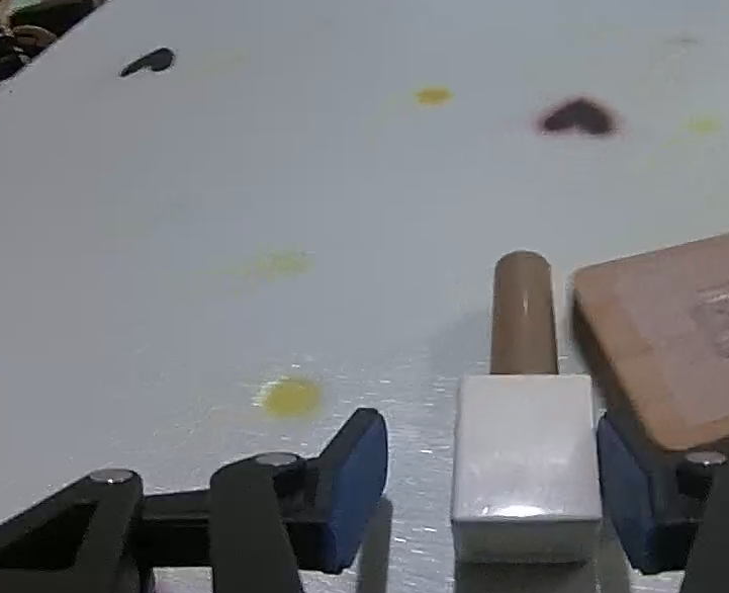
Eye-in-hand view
Query: Measure how far the table located at 191,172 and the point at 192,546 are from each other. Answer in millimetres. If it isn't there, say "can't see it".
Result: 213
Query: i need the depth for the point at 161,450
Answer in millimetres.
Result: 196
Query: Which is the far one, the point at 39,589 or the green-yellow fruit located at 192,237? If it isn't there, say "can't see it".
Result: can't see it
Query: the depth at the point at 623,292? Answer in millimetres.
Result: 193
